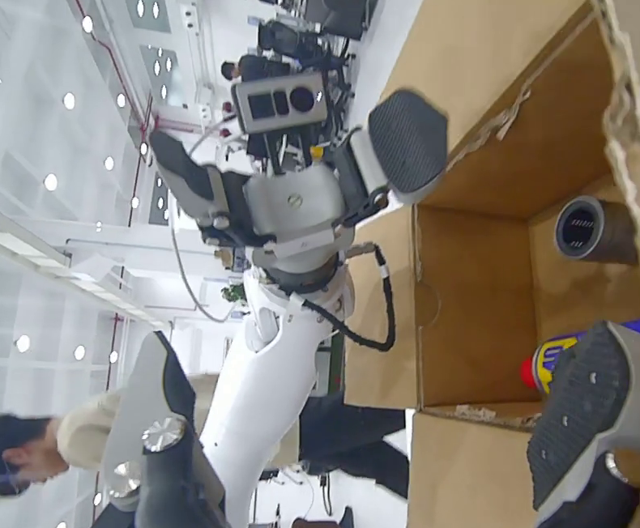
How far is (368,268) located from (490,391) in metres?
0.22

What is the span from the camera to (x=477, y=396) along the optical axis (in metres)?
0.40

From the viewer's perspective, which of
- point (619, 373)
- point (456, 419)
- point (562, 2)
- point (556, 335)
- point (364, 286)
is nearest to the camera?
point (619, 373)

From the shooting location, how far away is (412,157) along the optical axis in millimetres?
212

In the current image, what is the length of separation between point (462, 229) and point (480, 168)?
0.10 metres

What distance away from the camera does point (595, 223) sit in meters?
0.32

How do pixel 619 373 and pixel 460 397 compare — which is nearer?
pixel 619 373

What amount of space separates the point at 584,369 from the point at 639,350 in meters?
0.01

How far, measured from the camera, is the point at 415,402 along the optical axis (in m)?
0.39

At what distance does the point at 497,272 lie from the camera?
1.497 feet

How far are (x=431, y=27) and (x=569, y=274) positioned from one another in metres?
0.29

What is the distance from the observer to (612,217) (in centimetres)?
30.1

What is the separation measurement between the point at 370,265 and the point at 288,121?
26.9 centimetres

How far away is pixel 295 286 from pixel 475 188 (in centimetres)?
25.4

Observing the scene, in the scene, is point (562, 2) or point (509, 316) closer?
point (562, 2)

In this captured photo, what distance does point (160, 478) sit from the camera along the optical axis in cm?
7.5

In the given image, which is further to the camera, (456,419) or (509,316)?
(509,316)

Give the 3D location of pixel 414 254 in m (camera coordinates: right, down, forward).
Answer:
(0.108, -0.011, 0.456)

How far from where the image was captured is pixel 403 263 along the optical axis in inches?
18.34

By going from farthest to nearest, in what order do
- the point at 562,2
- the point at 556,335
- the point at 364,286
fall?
1. the point at 364,286
2. the point at 556,335
3. the point at 562,2

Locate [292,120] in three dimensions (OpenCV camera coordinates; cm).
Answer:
(-2.1, -10.0, 28.9)

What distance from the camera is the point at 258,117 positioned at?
290mm

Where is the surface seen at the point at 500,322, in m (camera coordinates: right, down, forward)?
(0.211, 0.069, 0.435)
